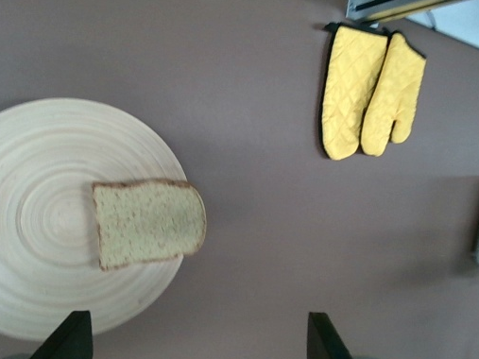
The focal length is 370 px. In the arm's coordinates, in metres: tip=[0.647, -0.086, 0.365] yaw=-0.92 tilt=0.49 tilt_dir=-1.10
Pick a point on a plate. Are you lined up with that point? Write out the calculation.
Plate: pixel (10, 238)
Going straight down, the gripper lands at: (87, 203)
Error right in the image: about -0.092 m
Error up in the image: about -0.033 m
Image right, in the arm's axes = (cos(yaw), sin(yaw)) = (cos(-0.92), sin(-0.92)) = (0.606, -0.796)
Image up, in the arm's axes = (-sin(yaw), cos(yaw)) = (0.796, 0.606)
Move = error right * image right + error up * image up = -0.092 * (0.606, -0.796) + (-0.033) * (0.796, 0.606) = (-0.082, 0.053) m
Target = tip + move = (0.647, -0.086) + (-0.082, 0.053) = (0.565, -0.033) m
Length of the move = sqrt((-0.082)^2 + 0.053^2) = 0.098 m
Lined up (within 0.02 m)? 0.098 >= 0.02, so no
